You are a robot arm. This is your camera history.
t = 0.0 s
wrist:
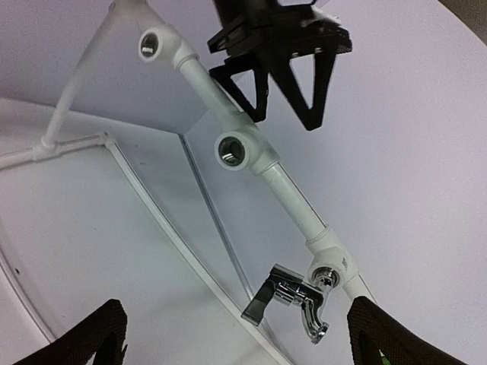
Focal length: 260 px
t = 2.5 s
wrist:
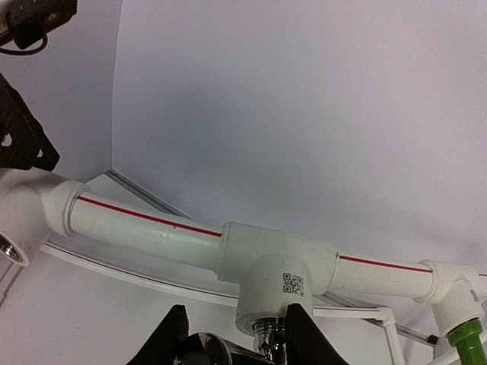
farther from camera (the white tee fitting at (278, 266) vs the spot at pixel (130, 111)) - The spot at pixel (130, 111).
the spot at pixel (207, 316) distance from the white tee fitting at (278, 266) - 42.5cm.
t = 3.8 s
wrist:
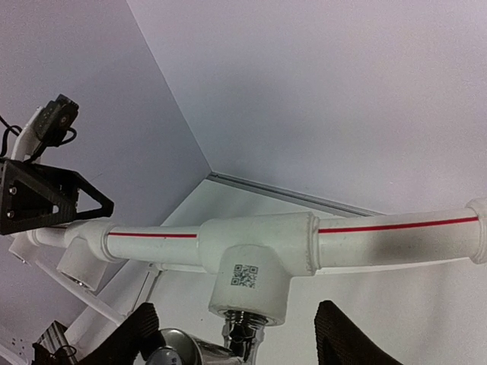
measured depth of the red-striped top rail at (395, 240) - 10.2cm.
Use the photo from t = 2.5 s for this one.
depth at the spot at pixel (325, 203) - 51.6cm.
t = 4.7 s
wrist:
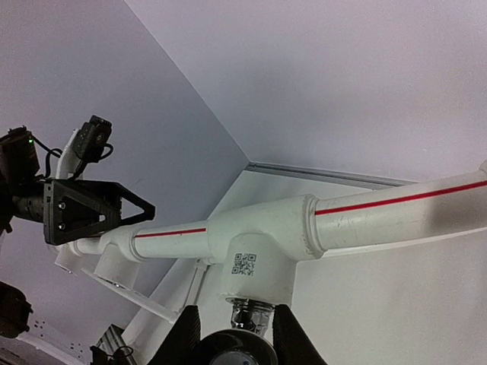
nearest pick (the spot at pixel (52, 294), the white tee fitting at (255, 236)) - The white tee fitting at (255, 236).
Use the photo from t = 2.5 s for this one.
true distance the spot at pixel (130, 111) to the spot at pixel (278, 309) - 68.5cm.
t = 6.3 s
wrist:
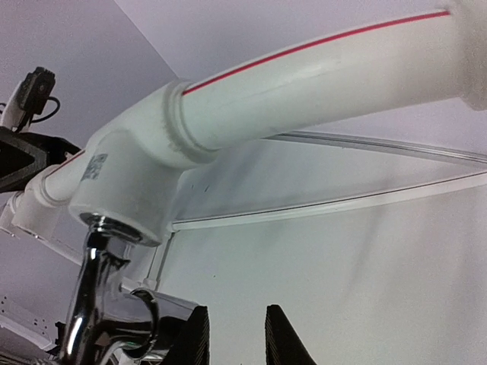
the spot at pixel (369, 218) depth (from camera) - 41.6cm.
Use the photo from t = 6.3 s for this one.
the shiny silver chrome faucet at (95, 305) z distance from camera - 8.5cm.
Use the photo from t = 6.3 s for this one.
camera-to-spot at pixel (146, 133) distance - 8.9cm.
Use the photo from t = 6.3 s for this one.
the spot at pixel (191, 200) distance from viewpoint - 71.6cm.
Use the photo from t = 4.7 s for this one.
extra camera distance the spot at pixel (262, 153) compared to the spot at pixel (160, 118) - 13.0cm.
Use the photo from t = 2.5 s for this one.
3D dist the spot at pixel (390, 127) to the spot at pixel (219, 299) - 46.6cm.
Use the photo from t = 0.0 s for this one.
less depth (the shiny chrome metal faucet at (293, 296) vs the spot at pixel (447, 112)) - The shiny chrome metal faucet at (293, 296).
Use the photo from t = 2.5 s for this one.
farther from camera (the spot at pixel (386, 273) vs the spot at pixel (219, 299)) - The spot at pixel (219, 299).
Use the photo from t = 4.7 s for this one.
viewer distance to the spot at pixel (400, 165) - 50.2cm.
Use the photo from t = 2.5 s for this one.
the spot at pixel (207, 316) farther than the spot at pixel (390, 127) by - 7.3cm.
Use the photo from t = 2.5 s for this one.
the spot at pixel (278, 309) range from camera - 10.1cm.
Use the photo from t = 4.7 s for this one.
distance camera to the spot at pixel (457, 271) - 32.7cm.
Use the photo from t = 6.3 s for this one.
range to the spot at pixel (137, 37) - 64.2cm.
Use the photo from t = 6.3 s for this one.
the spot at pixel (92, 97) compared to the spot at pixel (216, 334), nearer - The spot at pixel (216, 334).
